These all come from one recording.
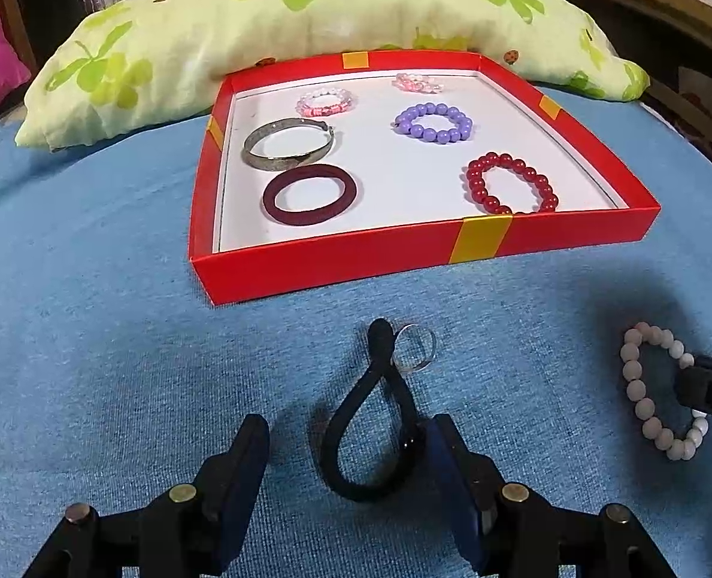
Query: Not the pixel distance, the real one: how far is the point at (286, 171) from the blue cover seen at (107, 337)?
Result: approx. 13.5 cm
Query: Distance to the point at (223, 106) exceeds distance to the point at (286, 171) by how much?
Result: approx. 6.1 cm
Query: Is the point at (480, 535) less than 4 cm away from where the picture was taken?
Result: nope
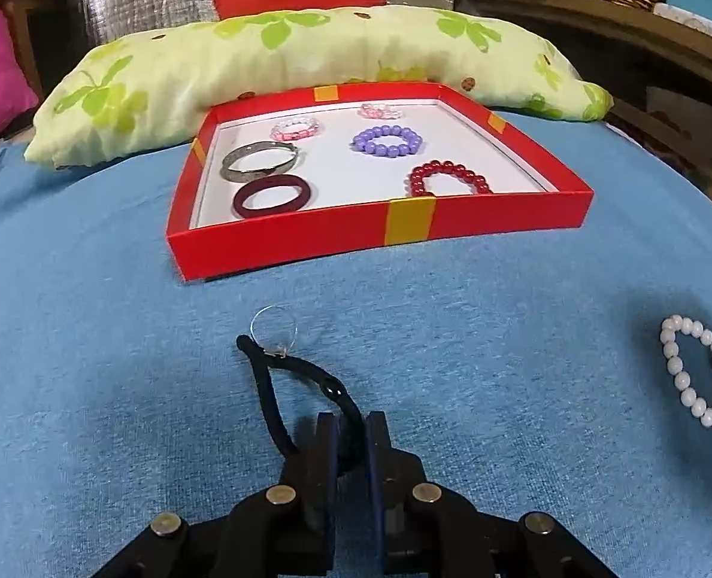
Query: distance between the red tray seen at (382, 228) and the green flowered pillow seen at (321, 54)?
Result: approx. 25.7 cm
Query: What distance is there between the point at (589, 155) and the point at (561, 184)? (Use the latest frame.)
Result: approx. 17.8 cm
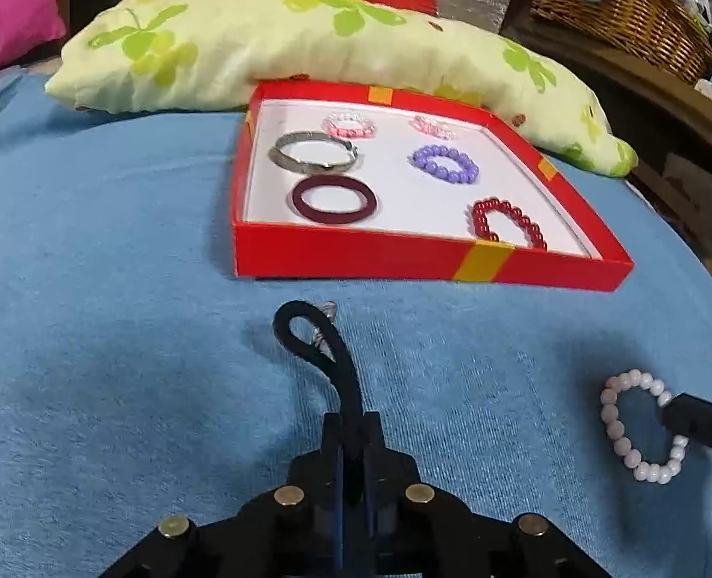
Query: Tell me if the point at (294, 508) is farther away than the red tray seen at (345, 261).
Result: nope
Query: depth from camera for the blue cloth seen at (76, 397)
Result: approx. 11.1 cm
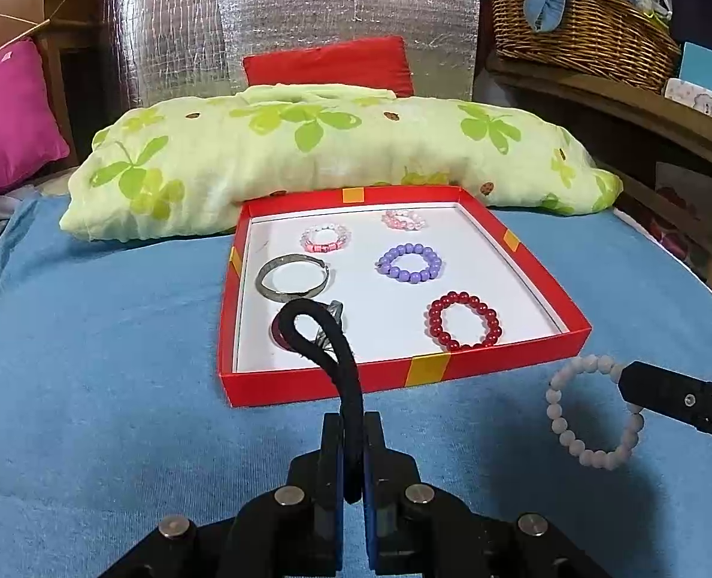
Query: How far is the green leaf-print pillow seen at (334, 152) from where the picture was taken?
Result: approx. 37.5 cm
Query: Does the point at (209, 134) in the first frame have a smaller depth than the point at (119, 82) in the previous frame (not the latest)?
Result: yep
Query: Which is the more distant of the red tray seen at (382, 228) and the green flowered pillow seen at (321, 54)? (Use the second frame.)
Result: the green flowered pillow
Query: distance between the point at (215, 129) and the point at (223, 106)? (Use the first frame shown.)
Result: approx. 5.8 cm
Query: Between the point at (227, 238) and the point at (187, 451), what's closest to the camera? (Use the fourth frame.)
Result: the point at (187, 451)
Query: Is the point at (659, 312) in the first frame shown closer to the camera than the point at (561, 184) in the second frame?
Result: yep
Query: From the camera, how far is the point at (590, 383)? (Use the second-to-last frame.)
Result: approx. 16.3 cm
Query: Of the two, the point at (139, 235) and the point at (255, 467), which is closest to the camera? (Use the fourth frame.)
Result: the point at (255, 467)
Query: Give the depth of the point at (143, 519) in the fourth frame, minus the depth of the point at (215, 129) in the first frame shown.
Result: -8.0 cm
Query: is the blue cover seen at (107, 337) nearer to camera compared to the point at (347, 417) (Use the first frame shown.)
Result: nope
